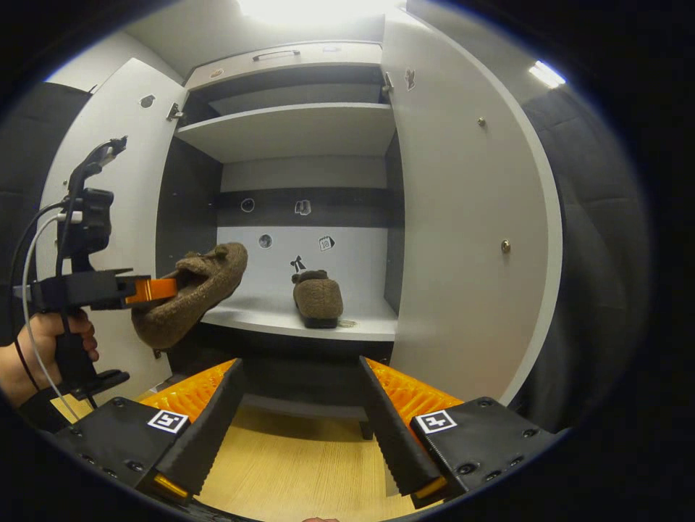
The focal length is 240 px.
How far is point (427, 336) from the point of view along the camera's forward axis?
0.822 ft

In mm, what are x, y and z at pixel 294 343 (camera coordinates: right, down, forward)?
(-150, 277, 631)

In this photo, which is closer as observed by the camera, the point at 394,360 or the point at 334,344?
the point at 394,360

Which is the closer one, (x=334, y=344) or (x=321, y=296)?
(x=321, y=296)

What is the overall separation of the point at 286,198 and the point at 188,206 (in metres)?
0.290

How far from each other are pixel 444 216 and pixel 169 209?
542 mm

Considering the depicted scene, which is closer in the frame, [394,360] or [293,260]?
[394,360]

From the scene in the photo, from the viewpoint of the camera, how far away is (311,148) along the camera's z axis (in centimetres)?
58.9

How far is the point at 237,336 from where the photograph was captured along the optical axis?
0.628m

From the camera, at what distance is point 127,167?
0.789 ft

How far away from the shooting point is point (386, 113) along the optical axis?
387 millimetres

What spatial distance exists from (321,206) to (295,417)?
66.5 cm

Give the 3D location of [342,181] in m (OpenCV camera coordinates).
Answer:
(-0.006, -0.268, 0.656)

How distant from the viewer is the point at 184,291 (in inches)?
10.98

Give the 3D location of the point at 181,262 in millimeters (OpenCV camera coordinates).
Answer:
(-240, 2, 274)

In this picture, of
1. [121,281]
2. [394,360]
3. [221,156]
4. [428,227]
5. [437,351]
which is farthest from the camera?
[221,156]

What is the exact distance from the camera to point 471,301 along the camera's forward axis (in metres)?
0.174

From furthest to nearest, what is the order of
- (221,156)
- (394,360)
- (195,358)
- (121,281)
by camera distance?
(221,156) > (195,358) > (394,360) > (121,281)

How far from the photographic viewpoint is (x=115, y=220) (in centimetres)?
23.6

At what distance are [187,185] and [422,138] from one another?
0.556m

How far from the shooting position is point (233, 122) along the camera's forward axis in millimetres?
380

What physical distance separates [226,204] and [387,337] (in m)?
0.639

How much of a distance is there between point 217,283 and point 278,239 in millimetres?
388
